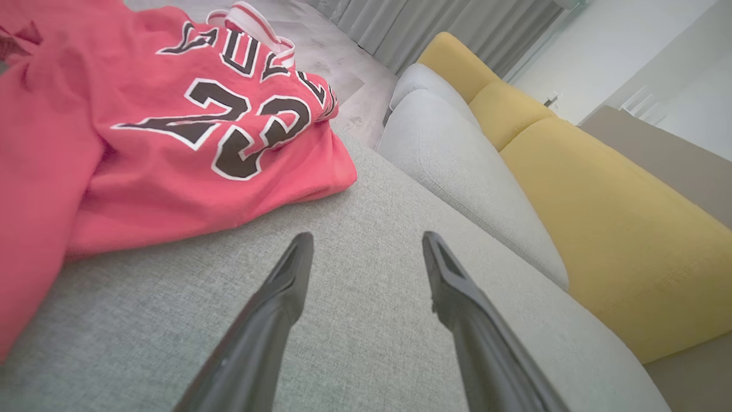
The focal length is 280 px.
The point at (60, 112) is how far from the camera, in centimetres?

Close to 12.6 cm.

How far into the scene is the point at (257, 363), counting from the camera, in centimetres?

It's 6.1 cm away.

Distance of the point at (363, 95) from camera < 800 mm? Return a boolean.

false

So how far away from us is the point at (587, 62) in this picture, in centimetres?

187.0 cm from the camera.

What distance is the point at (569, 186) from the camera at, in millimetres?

The point at (569, 186) sits about 995 mm away.

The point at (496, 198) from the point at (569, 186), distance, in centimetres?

About 51.0 cm, straight-line.

